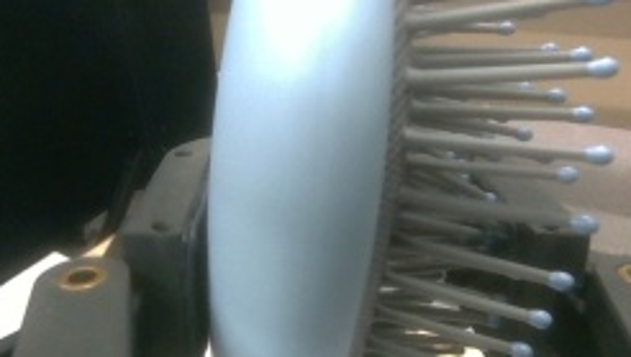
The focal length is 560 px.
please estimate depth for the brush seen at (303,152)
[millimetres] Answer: Approximately 61 millimeters.
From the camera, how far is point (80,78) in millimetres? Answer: Approximately 1384 millimeters.
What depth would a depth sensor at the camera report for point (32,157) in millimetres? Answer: Approximately 1328 millimeters.
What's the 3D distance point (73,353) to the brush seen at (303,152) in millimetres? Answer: Approximately 33 millimeters.
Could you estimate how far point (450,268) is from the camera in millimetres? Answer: Approximately 80 millimeters.
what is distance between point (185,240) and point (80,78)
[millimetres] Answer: Approximately 1457 millimeters.
